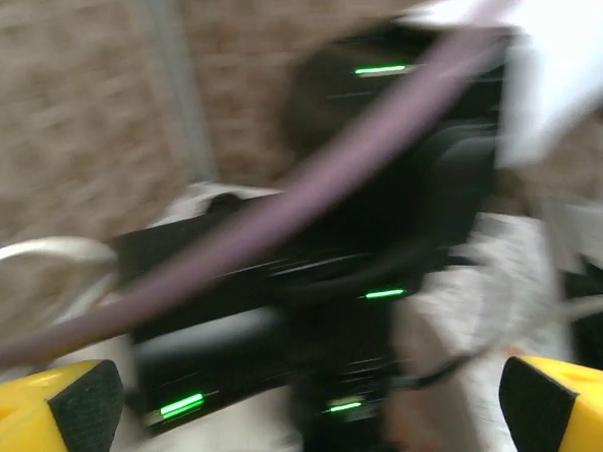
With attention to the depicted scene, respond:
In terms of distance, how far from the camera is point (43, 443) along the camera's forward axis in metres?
0.069

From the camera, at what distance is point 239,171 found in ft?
3.117

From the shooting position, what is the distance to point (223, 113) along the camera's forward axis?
86.6 centimetres

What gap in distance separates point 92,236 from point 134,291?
68.0cm

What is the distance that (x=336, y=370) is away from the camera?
0.167 meters

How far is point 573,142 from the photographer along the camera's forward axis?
664 mm

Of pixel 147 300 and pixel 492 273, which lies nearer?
pixel 147 300

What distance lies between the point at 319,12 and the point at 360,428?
674 mm

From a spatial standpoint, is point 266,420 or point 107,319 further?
point 266,420

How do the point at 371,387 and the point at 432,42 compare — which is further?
the point at 371,387

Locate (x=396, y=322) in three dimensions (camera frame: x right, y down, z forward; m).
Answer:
(0.041, 0.041, 0.168)

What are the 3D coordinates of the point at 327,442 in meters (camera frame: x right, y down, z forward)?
(0.012, 0.100, 0.181)

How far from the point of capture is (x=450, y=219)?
0.390 feet

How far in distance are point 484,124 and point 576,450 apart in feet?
0.294

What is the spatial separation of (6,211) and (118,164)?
22.3 cm

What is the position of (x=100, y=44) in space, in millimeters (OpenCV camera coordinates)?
(-343, -310, 676)

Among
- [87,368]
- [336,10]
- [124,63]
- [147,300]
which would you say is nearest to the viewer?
[87,368]

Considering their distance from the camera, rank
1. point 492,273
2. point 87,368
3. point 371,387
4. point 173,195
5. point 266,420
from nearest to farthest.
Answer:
1. point 87,368
2. point 371,387
3. point 266,420
4. point 492,273
5. point 173,195

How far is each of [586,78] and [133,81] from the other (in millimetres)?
773

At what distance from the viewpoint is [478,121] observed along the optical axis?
0.122 meters

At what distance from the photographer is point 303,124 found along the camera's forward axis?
0.139 meters

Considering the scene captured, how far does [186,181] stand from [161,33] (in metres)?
0.324

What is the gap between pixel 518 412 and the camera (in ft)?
0.284
